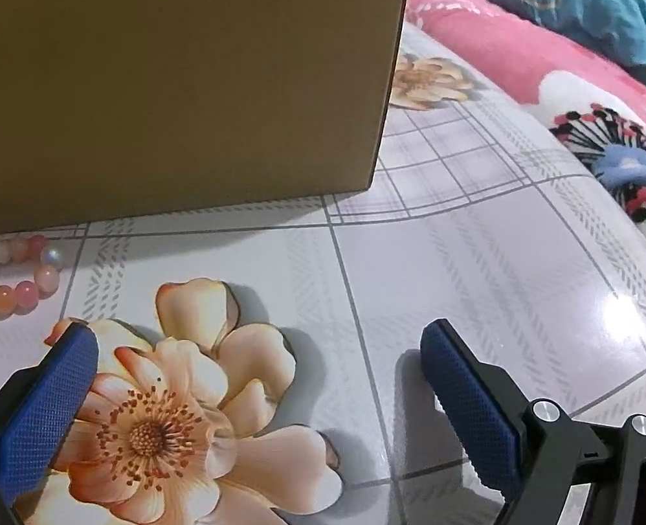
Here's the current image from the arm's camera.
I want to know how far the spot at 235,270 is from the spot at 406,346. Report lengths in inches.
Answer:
2.5 inches
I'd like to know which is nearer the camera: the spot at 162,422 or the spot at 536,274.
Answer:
The spot at 162,422
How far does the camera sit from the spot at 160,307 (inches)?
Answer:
4.8 inches
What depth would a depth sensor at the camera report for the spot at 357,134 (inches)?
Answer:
5.9 inches
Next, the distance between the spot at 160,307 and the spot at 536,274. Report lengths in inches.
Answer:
5.3 inches
